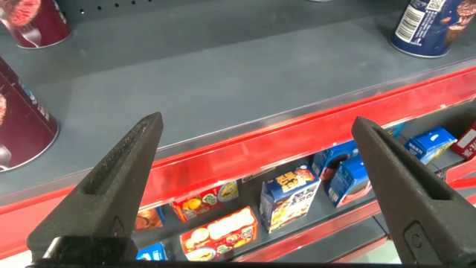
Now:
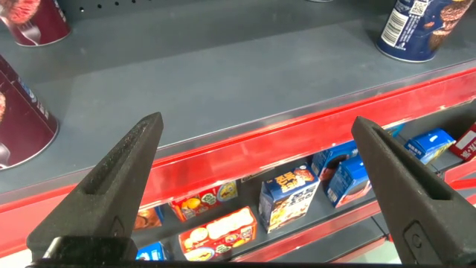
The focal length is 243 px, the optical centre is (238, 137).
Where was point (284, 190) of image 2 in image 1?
[285, 190]
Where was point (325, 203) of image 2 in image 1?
[326, 203]
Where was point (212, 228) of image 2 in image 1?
[213, 229]
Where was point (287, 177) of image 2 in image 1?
[288, 177]
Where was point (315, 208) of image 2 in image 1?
[316, 207]
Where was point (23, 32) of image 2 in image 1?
[24, 34]
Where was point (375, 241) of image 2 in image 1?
[377, 241]
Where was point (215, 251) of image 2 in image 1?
[216, 252]
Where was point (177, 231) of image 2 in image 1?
[178, 231]
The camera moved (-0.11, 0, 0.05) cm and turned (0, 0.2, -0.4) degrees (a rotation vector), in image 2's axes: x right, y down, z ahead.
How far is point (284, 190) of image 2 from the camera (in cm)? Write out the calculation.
Match in image 1: (285, 190)
Lens distortion: small
Corrected for the turn = (285, 190) rotated by (0, -0.2, 0.4) degrees = (284, 190)
Shift in x = 284 - 284 = 0 px, too small to triangulate
Estimated depth ≈ 45.9 cm
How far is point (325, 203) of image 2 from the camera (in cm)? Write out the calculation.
Match in image 1: (326, 203)
Lens distortion: small
Corrected for the turn = (326, 203) rotated by (0, -0.2, 0.4) degrees = (325, 204)
Shift in y = 204 - 203 = 1 px, too small to triangulate
Estimated depth ≈ 60.2 cm
